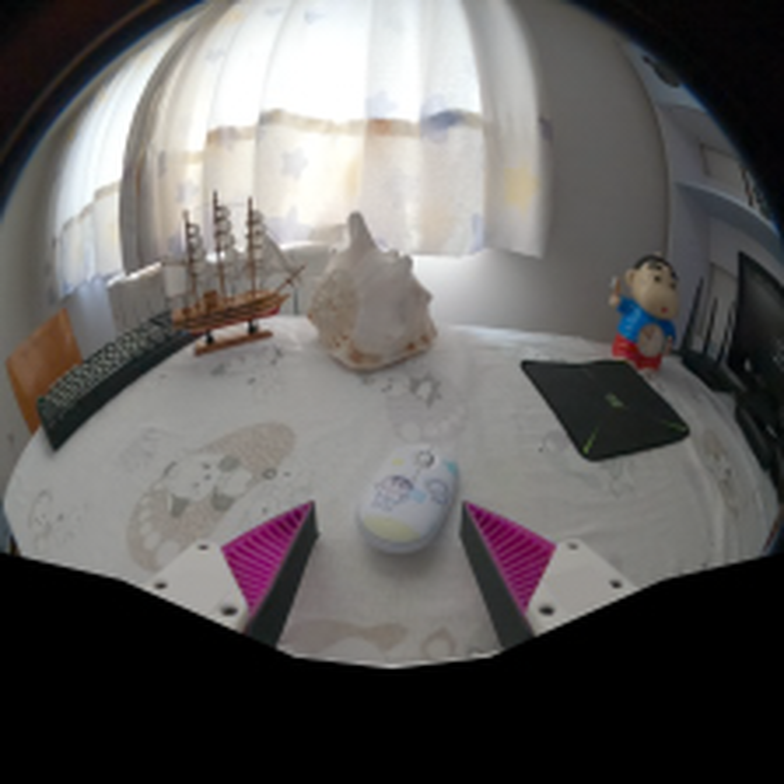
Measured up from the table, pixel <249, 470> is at 0.0 centimeters.
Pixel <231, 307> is 6.5 centimeters above the table.
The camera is 19.3 centimeters above the table.
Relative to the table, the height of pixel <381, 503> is 2.4 centimeters.
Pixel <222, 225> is 19.0 centimeters above the table.
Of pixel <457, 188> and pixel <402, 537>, pixel <457, 188> is higher.
